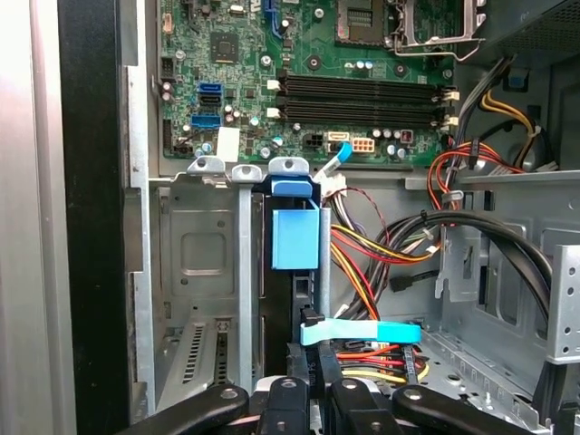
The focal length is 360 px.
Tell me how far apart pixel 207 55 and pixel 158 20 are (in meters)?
0.043

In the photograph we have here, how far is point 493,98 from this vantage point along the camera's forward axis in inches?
12.95

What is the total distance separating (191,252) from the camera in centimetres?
30.1

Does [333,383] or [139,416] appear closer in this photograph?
[333,383]

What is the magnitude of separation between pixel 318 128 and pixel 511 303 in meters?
0.210

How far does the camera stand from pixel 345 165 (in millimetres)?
307

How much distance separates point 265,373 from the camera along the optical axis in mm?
163

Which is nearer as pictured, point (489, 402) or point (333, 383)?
point (333, 383)

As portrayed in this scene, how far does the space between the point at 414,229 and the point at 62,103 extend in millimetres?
241

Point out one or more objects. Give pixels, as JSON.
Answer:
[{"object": "nearby cables", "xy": [381, 255]}]

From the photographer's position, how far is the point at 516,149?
33.6cm

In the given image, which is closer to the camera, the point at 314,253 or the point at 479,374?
the point at 314,253

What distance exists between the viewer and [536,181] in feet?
0.740

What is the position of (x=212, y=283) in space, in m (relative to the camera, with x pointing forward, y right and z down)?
(0.305, -0.066, 0.052)

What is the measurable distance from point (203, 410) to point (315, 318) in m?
0.067

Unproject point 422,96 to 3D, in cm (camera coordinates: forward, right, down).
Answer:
(30.0, 11.2, -10.6)

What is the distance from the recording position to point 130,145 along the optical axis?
0.434ft

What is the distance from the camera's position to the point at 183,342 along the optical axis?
0.843 feet
